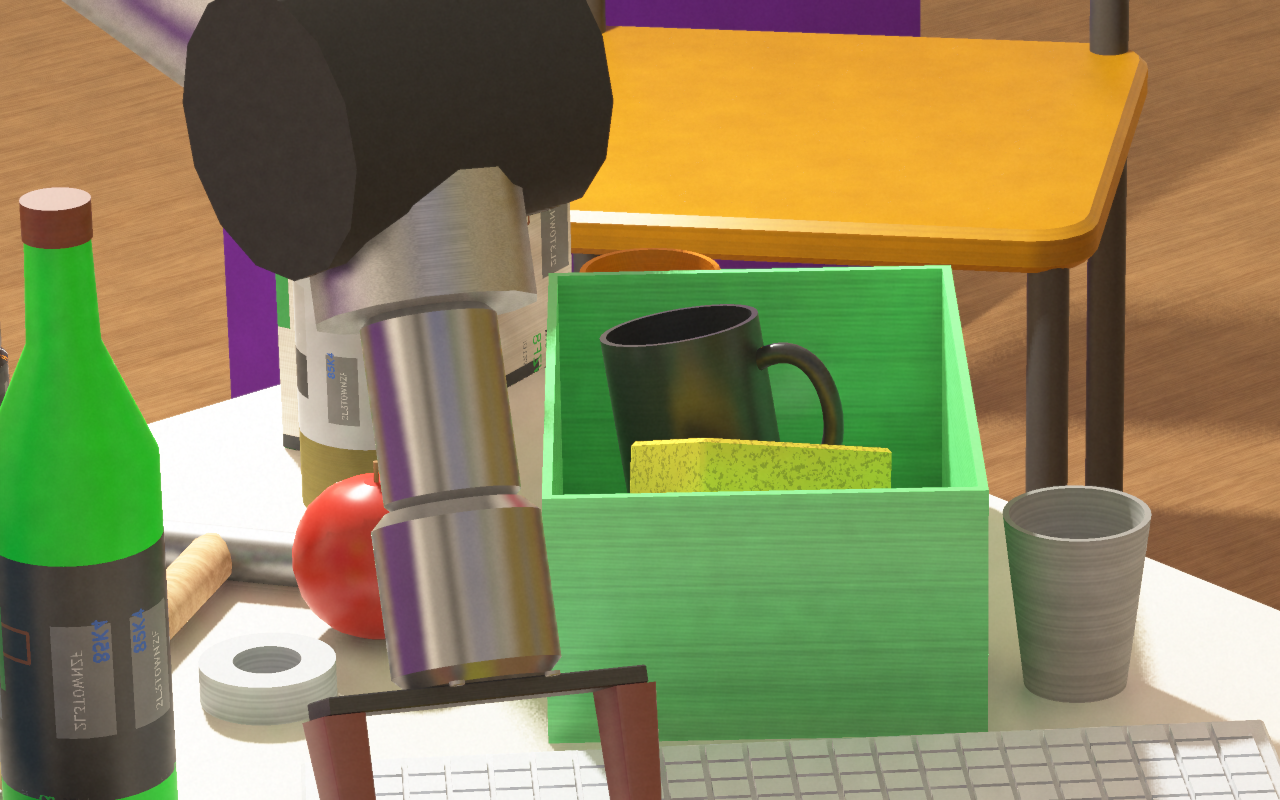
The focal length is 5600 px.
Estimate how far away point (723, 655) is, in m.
2.531
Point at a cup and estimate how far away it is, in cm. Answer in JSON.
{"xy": [1076, 587], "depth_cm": 254.8}
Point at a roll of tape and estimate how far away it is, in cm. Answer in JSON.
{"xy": [266, 678], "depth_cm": 257.3}
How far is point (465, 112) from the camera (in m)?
1.778
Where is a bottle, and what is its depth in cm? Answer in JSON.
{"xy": [79, 544], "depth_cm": 235.9}
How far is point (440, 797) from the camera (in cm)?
245.4
